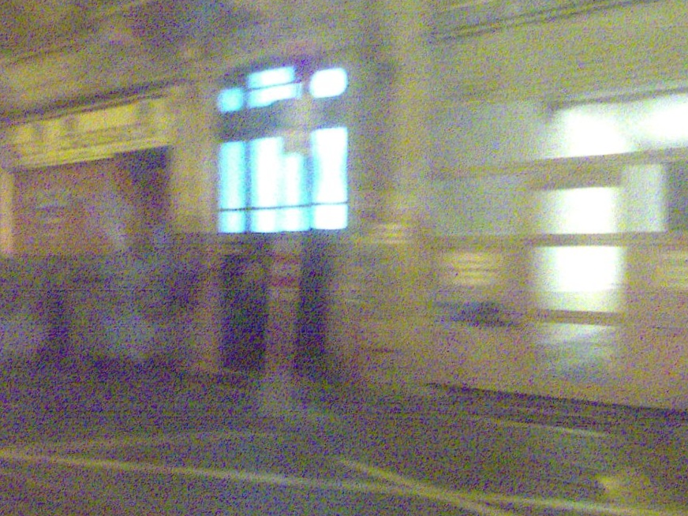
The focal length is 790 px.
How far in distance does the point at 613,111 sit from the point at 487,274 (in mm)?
1791

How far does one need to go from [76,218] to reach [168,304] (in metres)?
2.47

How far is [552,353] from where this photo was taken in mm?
7725

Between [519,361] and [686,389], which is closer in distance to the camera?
[686,389]

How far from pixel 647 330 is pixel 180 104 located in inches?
223

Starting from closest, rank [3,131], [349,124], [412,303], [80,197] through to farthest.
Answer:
[349,124] → [412,303] → [80,197] → [3,131]

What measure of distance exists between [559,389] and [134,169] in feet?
20.1

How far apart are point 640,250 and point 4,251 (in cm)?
865

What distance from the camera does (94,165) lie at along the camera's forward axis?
34.8 ft

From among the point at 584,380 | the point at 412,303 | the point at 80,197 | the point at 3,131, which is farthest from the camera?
the point at 3,131

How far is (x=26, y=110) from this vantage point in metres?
11.2

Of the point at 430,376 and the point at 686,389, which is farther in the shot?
the point at 430,376

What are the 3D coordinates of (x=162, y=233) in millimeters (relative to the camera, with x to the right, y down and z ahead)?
(-2518, -322, 10682)

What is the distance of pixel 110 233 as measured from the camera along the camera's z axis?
34.2 ft

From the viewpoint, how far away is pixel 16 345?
386 inches

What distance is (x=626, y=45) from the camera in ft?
24.5

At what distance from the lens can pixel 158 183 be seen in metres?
10.7

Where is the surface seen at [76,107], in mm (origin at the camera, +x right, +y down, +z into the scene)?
(-3763, -2080, 10629)

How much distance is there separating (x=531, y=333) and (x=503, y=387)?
0.56 meters

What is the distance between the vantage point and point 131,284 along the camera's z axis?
873cm

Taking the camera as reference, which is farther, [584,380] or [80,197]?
[80,197]

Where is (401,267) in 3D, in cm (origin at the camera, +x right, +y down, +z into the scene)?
(55, 10, 822)

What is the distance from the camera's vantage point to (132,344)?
347 inches
